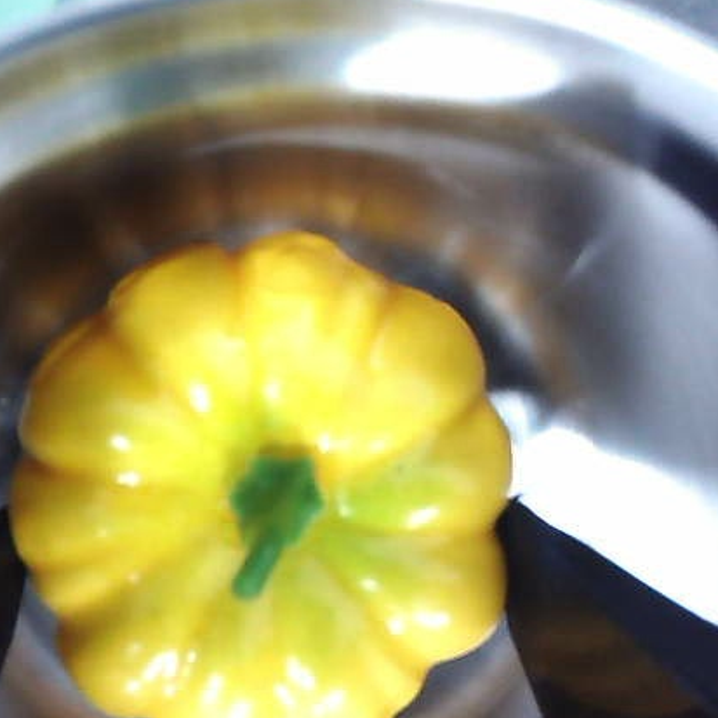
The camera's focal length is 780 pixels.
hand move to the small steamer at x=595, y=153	5 centimetres to the right, 6 centimetres up, 2 centimetres forward
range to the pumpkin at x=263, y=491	10 centimetres
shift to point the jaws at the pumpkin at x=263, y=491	0 centimetres to the left, 2 centimetres up
